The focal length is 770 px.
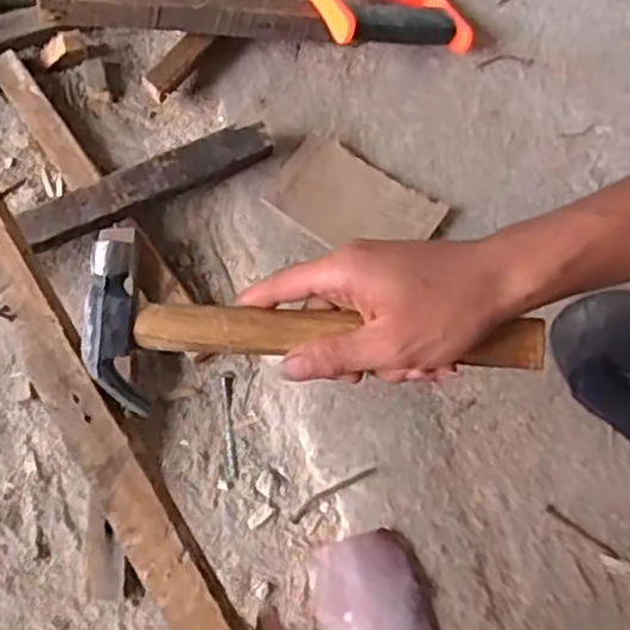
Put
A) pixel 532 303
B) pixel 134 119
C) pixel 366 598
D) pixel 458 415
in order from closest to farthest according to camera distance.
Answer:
pixel 532 303
pixel 366 598
pixel 458 415
pixel 134 119

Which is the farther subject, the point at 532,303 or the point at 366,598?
the point at 366,598

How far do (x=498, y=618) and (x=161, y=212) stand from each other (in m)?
0.38

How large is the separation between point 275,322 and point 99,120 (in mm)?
334

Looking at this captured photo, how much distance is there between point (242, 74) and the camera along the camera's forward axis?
0.65 meters

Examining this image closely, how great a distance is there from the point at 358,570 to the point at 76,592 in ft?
0.66

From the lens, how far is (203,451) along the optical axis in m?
0.59

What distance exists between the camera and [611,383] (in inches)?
22.51

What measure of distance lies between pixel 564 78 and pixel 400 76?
5.54 inches

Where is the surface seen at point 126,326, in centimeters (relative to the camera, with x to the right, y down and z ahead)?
(-10.5, 0.6, 41.9)

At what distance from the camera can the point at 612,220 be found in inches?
15.47

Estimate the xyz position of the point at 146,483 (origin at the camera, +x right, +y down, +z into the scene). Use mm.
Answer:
(-91, 88, 418)

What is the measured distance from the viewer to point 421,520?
1.884ft

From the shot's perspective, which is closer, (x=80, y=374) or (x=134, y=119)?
(x=80, y=374)

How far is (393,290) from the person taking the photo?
39.6 cm

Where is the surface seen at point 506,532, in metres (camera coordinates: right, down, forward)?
(0.128, 0.145, 0.577)

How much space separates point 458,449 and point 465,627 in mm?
113

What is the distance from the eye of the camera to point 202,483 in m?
0.59

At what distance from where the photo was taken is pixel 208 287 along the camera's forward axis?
2.052ft

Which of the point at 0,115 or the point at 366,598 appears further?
the point at 0,115

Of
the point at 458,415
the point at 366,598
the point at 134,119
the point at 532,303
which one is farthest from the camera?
the point at 134,119

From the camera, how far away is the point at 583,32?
2.249ft

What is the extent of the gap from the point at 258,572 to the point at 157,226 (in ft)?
0.90
